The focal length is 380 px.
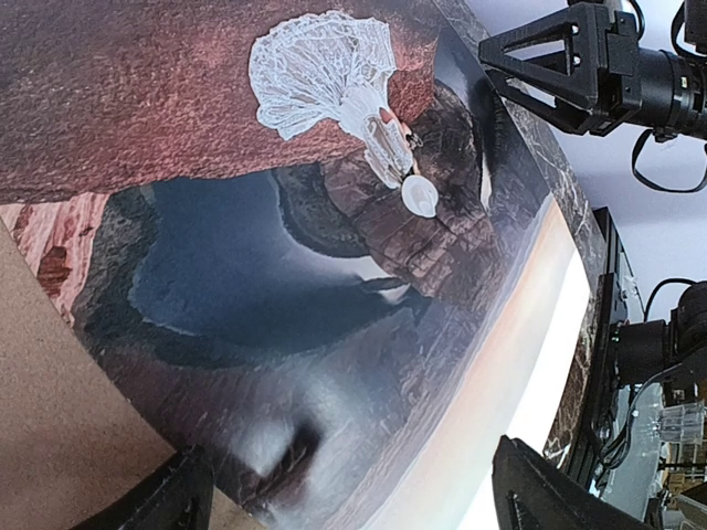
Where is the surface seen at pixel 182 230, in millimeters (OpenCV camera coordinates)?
(-49, -11, 108)

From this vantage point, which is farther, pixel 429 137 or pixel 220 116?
pixel 429 137

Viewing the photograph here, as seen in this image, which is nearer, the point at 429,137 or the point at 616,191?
the point at 429,137

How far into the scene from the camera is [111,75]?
0.325 ft

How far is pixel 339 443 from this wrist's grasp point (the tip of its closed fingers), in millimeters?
34

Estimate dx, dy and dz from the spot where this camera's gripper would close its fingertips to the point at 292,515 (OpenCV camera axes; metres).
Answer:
(-0.020, 0.030, 0.016)

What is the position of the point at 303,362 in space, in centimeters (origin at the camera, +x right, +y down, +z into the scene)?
(-1.4, 3.2, 12.4)

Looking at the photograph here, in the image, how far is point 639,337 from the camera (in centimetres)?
28.1

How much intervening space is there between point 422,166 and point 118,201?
0.139 m

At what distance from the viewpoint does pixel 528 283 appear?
0.227m

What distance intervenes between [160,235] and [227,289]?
0.086ft

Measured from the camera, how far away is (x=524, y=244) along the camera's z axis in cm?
23.3

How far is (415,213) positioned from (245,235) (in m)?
0.084

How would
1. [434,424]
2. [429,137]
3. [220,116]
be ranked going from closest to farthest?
[220,116], [434,424], [429,137]

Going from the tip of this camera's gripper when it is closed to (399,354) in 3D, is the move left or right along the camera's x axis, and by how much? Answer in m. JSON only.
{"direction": "right", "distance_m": 0.020}

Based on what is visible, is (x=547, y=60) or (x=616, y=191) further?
(x=616, y=191)

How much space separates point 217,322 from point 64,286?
0.154 feet

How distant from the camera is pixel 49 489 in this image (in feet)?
0.222

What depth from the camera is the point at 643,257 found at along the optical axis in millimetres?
452

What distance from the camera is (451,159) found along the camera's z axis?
0.657 feet

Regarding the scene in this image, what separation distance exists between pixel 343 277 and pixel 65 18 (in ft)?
0.475

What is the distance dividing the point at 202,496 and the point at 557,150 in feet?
1.311

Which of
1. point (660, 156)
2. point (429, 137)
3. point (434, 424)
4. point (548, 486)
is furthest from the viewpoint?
point (660, 156)

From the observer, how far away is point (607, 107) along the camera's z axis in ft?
0.603

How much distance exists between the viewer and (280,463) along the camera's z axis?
110 mm

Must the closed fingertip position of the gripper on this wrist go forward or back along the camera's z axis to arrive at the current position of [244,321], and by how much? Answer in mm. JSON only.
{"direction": "forward", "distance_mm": 22}

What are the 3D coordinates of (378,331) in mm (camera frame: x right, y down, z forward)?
(13, 25, 145)
